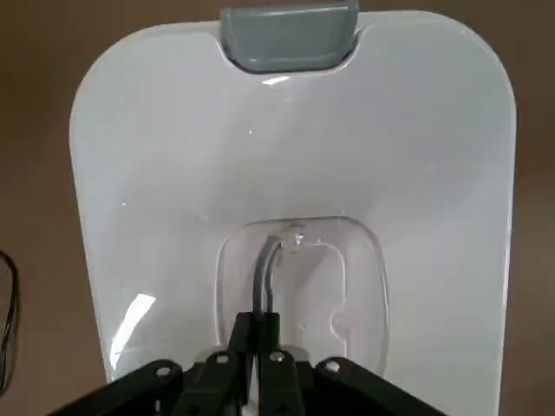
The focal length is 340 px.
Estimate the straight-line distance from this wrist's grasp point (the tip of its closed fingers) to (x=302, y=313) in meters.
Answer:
0.05

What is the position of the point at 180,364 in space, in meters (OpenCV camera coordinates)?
(-0.056, 0.089, 0.191)

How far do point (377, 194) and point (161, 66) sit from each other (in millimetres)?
130

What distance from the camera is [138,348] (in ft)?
0.62

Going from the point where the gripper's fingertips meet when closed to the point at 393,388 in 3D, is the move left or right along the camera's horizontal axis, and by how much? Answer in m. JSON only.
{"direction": "right", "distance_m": 0.040}

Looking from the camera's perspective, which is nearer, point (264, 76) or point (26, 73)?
point (264, 76)

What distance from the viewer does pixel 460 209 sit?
188 mm

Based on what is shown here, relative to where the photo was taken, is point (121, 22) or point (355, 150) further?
point (121, 22)

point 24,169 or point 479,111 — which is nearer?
point 479,111

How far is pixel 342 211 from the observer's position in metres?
0.19

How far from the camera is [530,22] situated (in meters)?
0.34

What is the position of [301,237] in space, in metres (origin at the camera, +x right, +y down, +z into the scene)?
(0.013, 0.016, 0.193)

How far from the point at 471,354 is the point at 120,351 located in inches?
8.05

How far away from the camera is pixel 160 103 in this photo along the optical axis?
0.17 metres

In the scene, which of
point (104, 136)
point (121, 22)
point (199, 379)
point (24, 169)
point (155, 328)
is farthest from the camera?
point (24, 169)

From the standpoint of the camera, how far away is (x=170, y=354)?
191mm

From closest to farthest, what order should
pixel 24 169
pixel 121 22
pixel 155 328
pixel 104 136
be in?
pixel 104 136, pixel 155 328, pixel 121 22, pixel 24 169

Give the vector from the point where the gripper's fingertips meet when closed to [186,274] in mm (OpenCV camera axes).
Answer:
(-44, -18, 35)

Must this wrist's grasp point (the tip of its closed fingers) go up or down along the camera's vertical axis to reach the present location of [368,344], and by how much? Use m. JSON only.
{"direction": "down", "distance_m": 0.027}

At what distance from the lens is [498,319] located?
0.642 ft

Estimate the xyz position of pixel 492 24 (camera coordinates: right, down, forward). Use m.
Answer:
(0.214, -0.186, 0.335)

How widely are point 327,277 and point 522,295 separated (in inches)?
13.40

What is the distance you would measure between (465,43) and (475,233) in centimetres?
10.1

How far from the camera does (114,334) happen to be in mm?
188

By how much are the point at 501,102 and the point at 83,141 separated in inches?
8.34

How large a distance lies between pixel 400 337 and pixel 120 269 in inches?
6.54

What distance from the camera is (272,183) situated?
0.607 feet
